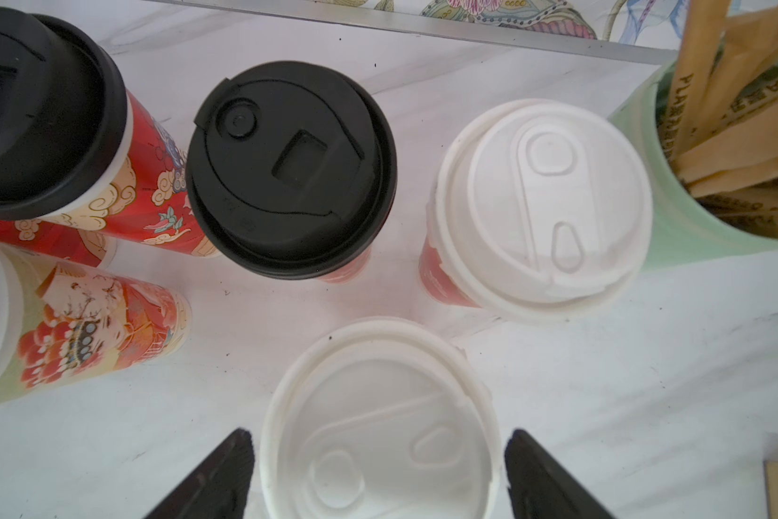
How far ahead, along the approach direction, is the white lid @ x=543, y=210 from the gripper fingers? roughly 2.0 inches
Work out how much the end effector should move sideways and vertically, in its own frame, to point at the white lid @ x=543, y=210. 2.4 inches right and 2.1 inches up
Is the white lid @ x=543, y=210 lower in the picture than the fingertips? no
